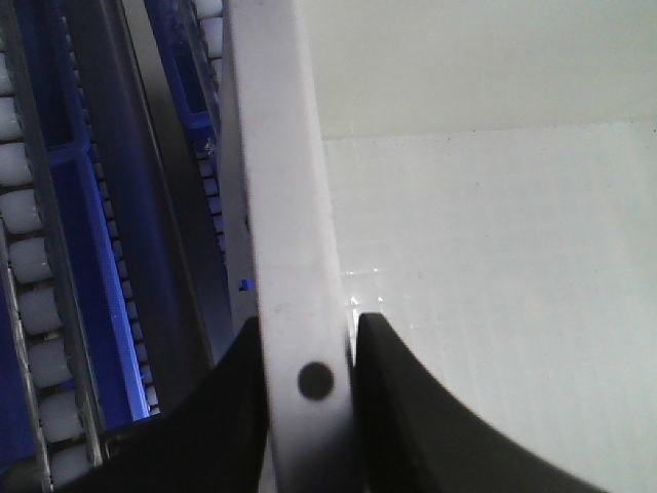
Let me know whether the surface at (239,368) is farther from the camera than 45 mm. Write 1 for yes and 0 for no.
1
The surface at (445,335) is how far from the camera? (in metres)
0.315 m
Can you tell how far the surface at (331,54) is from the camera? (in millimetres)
224 mm
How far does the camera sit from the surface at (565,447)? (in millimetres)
312 mm
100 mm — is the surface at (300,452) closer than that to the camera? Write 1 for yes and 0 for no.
1
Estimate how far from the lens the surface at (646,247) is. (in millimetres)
352 mm
